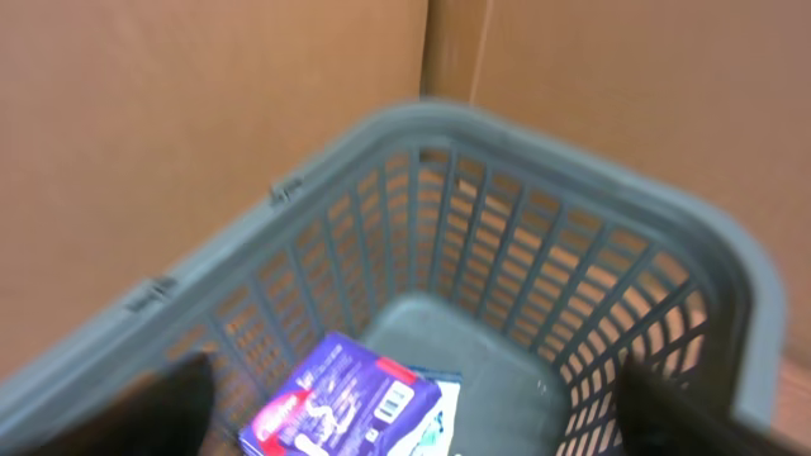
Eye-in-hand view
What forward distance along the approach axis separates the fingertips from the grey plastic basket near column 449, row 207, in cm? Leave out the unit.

30.1

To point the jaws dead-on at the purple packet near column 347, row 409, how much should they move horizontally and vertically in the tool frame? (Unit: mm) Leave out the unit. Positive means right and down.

-48, 209

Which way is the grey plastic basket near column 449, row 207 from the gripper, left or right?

right

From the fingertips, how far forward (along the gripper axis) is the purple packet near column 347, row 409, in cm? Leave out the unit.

16.6

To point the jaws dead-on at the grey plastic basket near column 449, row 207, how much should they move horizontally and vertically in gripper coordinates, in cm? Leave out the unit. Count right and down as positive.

4.1, 8.6

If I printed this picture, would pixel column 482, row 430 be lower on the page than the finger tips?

yes

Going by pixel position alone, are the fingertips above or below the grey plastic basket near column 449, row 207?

below

